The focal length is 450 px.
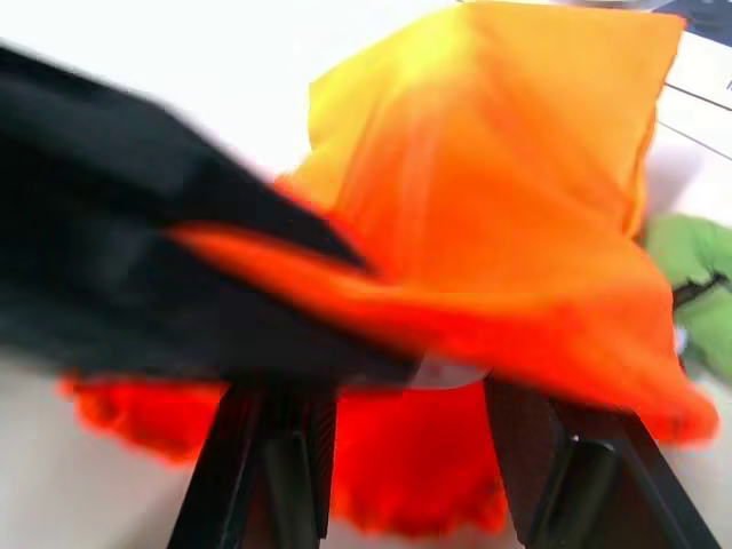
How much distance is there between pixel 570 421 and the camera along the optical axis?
6.2cm

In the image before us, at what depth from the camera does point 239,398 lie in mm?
66

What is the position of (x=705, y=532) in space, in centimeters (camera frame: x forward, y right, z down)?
(5.3, 4.1, 3.0)

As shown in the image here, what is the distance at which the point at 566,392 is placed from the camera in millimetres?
64

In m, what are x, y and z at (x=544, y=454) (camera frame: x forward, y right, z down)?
(0.065, 0.027, 0.026)

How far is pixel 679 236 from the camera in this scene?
0.542 feet

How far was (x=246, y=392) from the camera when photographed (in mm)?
66

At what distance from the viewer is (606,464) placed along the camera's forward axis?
60mm

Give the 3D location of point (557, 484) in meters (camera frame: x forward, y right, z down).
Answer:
(0.064, 0.028, 0.030)

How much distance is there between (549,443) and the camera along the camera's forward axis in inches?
2.53

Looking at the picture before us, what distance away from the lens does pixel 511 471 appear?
0.077 meters

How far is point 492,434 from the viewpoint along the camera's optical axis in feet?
0.289

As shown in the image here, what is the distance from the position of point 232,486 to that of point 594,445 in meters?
0.048
